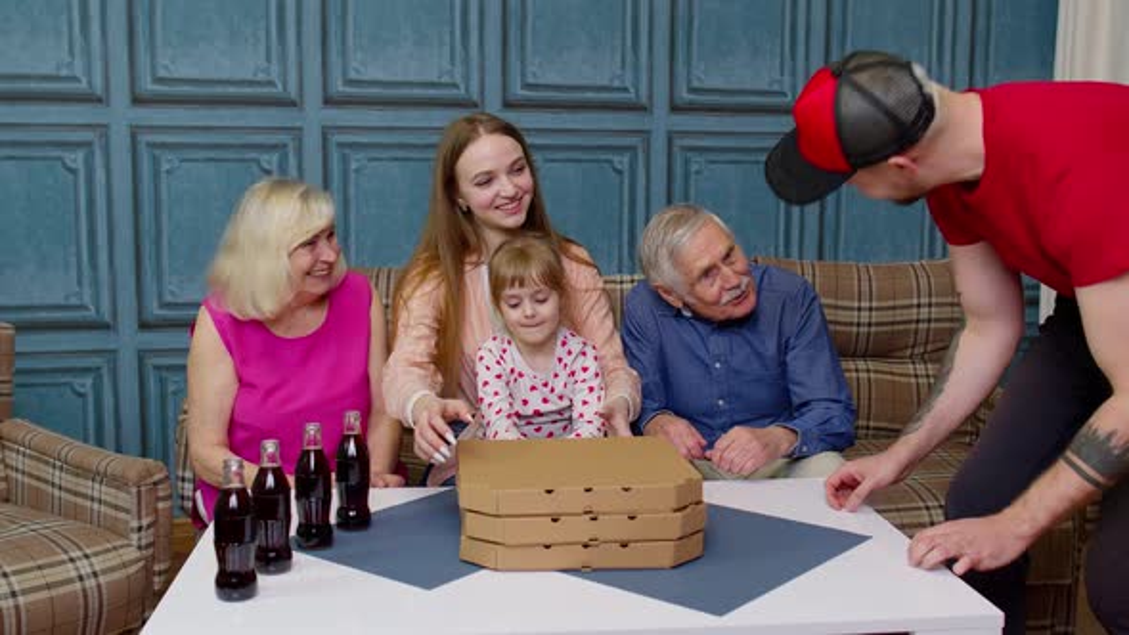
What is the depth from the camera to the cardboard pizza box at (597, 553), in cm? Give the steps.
Opposite edges: (458, 555), (704, 550)
Actual span across the line of sight ≈ 32.0 cm
Span in pixels = √((704 - 458)² + (555 - 550)²) = 246 px
Focal length ≈ 1110 px
Depth = focal length × actual span / span in pixels = 1110 × 32.0 / 246 = 144.4 cm
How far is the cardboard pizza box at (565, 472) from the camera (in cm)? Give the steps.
Opposite edges: (456, 481), (701, 476)
Actual span across the line of sight ≈ 32.4 cm
Span in pixels = √((701 - 456)² + (481 - 476)²) = 245 px
Depth = focal length × actual span / span in pixels = 1110 × 32.4 / 245 = 146.8 cm
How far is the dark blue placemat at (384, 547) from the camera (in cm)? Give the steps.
Opposite edges: (308, 554), (457, 503)
Actual span across the line of sight ≈ 22.0 cm
Span in pixels = √((457 - 308)² + (554 - 503)²) = 157 px
Depth = focal length × actual span / span in pixels = 1110 × 22.0 / 157 = 155.5 cm
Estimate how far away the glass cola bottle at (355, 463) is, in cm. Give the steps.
Opposite edges: (352, 410), (354, 530)
Actual span across the line of sight ≈ 17.7 cm
Span in pixels = √((354 - 352)² + (530 - 410)²) = 120 px
Depth = focal length × actual span / span in pixels = 1110 × 17.7 / 120 = 163.7 cm
